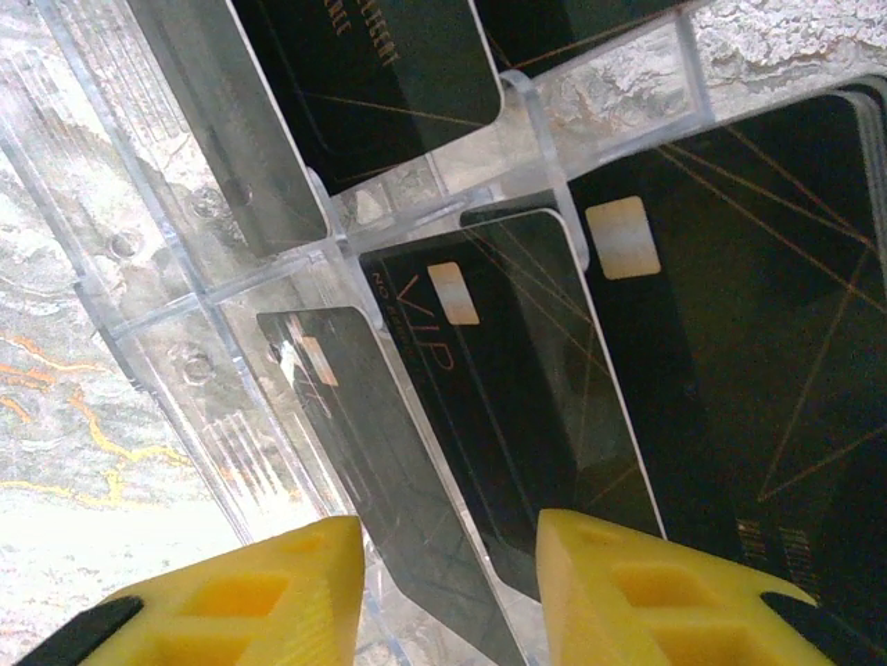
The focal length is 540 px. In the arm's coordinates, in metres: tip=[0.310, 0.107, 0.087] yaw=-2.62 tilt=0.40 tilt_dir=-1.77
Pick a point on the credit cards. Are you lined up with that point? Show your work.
Credit cards: pixel (749, 347)
Where the gripper would land: (382, 419)
Gap right in the image ≈ 0.033 m
Gap up in the image ≈ 0.035 m
Image right, in the arm's axes = (cos(yaw), sin(yaw)) = (cos(-2.62), sin(-2.62)) = (-0.867, -0.498)
Image up, in the arm's axes = (-sin(yaw), cos(yaw)) = (0.498, -0.867)
Move = gap right * image right + gap up * image up = 0.033 * (-0.867, -0.498) + 0.035 * (0.498, -0.867) = (-0.011, -0.047) m
New position = tip + move = (0.310, 0.107) + (-0.011, -0.047) = (0.299, 0.060) m
Length of the move = sqrt((-0.011)^2 + (-0.047)^2) = 0.048 m
Lined up (within 0.02 m)? 0.048 >= 0.02, so no
